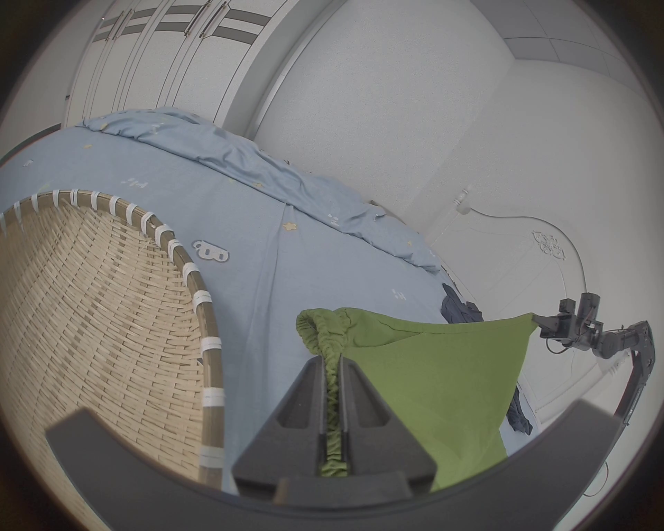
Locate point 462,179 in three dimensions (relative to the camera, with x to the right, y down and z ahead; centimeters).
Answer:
(104.6, -69.5, 115.6)

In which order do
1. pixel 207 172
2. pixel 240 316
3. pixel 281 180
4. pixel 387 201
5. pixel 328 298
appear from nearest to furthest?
pixel 240 316 → pixel 328 298 → pixel 207 172 → pixel 281 180 → pixel 387 201

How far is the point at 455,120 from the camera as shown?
1.161 meters

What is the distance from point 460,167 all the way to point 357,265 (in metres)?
1.536

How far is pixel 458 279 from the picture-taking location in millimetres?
983

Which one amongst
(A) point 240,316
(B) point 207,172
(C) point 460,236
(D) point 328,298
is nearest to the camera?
(A) point 240,316

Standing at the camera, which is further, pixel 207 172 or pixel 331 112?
pixel 331 112

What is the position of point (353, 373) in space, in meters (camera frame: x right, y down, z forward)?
(0.010, 0.048, 0.072)

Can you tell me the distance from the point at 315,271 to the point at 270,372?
0.187 metres

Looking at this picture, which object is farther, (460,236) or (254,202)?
(460,236)

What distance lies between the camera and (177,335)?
3.97 inches

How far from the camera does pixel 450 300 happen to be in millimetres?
645

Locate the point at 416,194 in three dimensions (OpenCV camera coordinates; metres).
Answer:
(0.857, -0.725, 1.647)

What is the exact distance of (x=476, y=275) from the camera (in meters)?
0.877

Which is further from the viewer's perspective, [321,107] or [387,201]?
[387,201]

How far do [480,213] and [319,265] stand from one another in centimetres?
122.0

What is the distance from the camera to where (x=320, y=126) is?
1.158 meters

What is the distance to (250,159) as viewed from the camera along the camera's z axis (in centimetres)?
43.8

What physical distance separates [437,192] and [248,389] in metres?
1.791

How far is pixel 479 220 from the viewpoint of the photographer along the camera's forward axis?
93.3 centimetres

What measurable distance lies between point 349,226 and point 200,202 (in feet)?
1.314

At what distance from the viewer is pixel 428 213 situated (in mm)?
1438

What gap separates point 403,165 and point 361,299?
158.8cm
